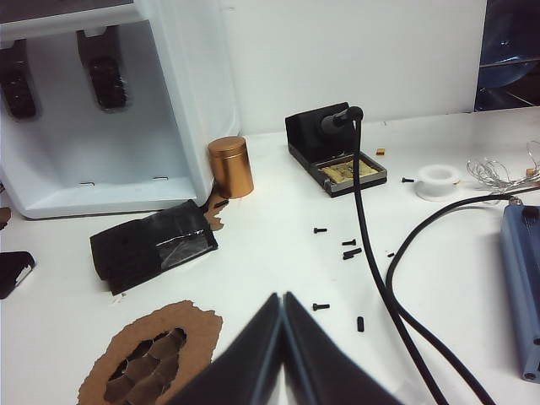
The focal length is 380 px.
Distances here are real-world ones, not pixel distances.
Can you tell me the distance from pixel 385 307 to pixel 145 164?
1.105 feet

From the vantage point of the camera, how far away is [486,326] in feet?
0.898

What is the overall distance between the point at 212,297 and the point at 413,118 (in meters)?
0.455

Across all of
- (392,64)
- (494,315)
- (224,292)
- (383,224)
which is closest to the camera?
(494,315)

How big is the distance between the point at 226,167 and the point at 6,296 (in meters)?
0.254

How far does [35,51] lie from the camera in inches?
15.69

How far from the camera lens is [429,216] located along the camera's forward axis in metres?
0.387

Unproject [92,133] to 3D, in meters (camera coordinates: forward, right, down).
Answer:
(0.464, -0.220, -0.082)

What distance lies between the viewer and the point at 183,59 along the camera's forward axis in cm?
39.5

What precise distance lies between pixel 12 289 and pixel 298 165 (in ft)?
1.154

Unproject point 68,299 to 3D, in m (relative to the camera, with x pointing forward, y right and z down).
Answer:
(0.353, -0.189, 0.090)

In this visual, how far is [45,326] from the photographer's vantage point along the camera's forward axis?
32.9 centimetres

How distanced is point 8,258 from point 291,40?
1.534ft

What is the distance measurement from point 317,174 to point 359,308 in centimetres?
21.2

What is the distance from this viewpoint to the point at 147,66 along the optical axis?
39.8cm

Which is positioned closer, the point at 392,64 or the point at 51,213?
the point at 51,213

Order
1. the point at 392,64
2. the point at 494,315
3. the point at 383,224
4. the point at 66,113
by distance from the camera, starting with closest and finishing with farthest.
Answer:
1. the point at 494,315
2. the point at 383,224
3. the point at 66,113
4. the point at 392,64

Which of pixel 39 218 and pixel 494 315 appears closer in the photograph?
pixel 494 315

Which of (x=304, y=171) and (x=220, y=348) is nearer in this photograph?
(x=220, y=348)

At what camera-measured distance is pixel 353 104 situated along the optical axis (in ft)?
2.077

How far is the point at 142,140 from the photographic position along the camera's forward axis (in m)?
0.464

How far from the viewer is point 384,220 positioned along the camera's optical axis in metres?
0.392

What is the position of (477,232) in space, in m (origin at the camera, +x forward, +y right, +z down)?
(0.358, 0.188, 0.029)
